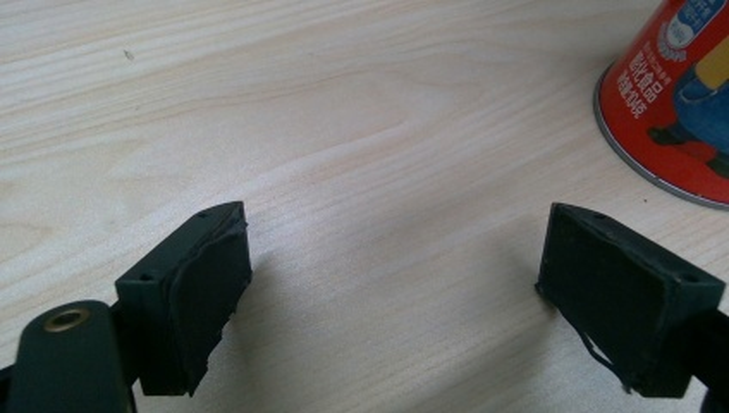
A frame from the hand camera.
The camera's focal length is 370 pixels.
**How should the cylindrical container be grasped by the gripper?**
It should be gripped steadily around its curved side with moderate force, so that it is neither dented nor tipped over.

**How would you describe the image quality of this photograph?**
The photograph is somewhat soft and grainy, although the main objects remain recognisable.

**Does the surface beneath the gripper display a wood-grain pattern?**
Yes, the surface displays a pale wood-grain pattern.

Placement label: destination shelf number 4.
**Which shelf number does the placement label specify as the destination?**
The placement label specifies shelf number 4.

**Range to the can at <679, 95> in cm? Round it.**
10

